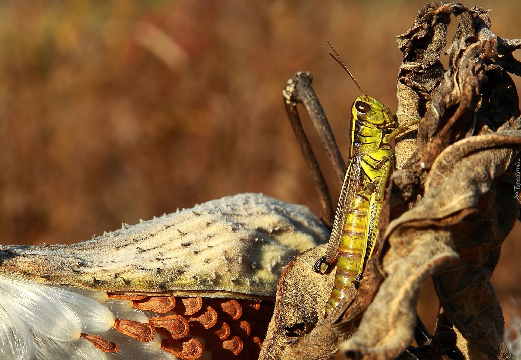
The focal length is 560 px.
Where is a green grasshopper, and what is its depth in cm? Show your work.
Pixel: (359, 191)
Edges: (326, 314), (376, 99)
Size in pixels = sqrt((376 - 326)**2 + (314 - 99)**2) = 221 px
True size ~ 3.9 cm
Distance from the camera = focal length * true size / size in pixels = 560 * 3.9 / 221 = 9.9 cm
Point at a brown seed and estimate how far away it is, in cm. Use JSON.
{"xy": [156, 303], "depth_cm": 9.1}
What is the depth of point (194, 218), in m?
0.098
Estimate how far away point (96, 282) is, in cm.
9.0
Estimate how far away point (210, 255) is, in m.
0.093
